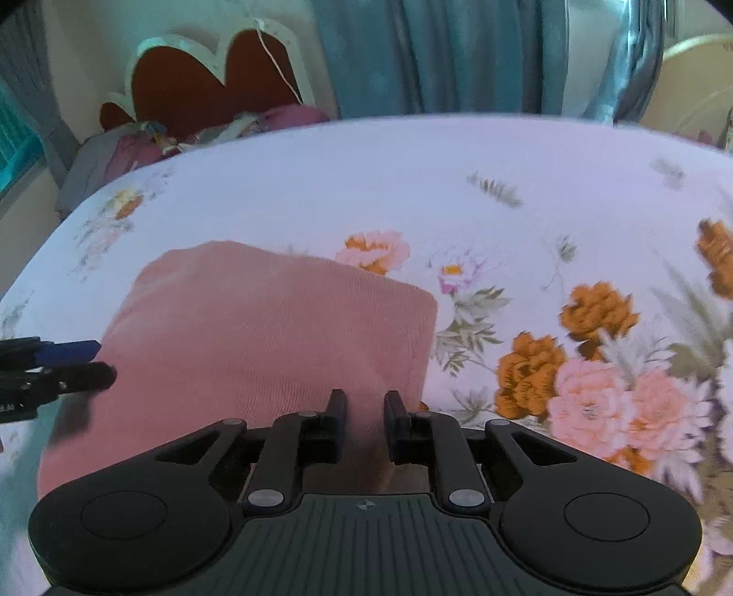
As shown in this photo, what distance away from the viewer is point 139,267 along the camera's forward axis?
299 millimetres

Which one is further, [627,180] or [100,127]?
[100,127]

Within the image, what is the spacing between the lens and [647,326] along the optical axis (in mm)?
157

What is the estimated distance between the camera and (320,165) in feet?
1.10

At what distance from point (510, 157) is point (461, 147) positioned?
2.06 inches

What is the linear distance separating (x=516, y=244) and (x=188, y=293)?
22.2 cm

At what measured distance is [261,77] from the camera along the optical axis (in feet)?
3.61

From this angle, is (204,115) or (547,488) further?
(204,115)

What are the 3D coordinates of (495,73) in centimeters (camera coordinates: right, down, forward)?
(44.1, -82.9, 88.3)

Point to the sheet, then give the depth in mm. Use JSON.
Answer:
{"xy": [549, 193], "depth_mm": 244}

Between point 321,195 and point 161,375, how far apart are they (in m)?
0.21

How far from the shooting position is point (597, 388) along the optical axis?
145mm

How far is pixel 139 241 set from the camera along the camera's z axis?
1.099 feet

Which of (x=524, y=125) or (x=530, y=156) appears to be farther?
(x=524, y=125)

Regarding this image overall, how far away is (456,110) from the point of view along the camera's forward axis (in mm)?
1049

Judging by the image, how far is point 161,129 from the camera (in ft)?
4.22

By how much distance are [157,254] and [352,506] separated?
0.34 meters

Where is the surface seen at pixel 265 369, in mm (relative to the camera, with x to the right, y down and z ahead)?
(-45, 24, 148)
